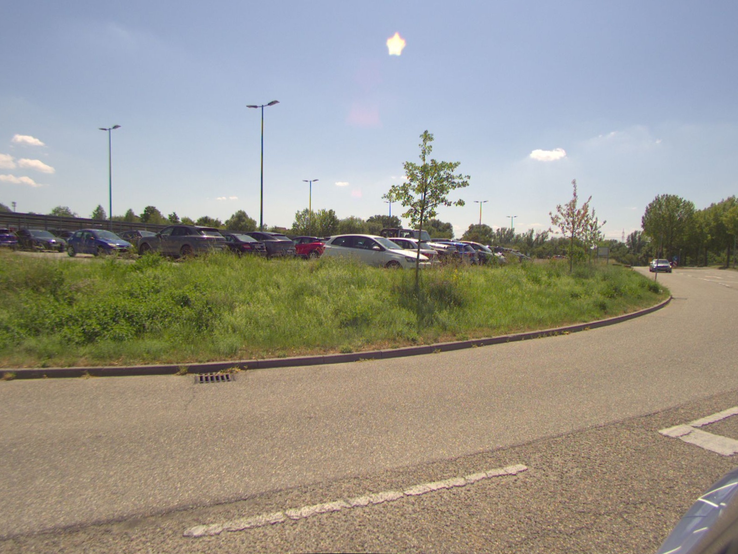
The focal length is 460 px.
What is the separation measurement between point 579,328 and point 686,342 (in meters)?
1.97

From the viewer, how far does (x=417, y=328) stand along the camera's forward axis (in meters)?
8.54

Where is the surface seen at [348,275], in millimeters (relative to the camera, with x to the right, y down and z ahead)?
(-524, -41, 11433)

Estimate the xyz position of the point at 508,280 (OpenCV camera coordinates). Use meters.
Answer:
(4.17, 0.09, 13.98)

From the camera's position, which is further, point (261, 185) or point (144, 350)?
point (261, 185)

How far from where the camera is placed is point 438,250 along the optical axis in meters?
17.6

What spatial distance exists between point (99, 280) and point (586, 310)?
11196mm

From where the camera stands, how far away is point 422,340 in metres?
8.00

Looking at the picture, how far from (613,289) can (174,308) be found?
45.7ft

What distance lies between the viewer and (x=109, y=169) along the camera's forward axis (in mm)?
38026

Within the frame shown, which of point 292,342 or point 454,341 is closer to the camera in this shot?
point 292,342

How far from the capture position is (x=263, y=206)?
3099 cm

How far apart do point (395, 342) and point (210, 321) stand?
10.3ft

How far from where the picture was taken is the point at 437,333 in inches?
329

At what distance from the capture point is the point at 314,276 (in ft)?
36.2

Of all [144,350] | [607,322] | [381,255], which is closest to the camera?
[144,350]

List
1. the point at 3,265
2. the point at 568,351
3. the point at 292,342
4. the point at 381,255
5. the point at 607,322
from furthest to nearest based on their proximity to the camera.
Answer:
the point at 381,255
the point at 607,322
the point at 3,265
the point at 568,351
the point at 292,342

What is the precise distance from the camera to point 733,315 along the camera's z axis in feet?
43.9

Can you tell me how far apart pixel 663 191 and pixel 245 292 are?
8014 cm

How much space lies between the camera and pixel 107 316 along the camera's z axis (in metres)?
7.01

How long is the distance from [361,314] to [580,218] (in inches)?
705

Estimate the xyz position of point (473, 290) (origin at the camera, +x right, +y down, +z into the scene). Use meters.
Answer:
(2.56, 0.31, 11.45)

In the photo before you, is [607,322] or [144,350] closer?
[144,350]
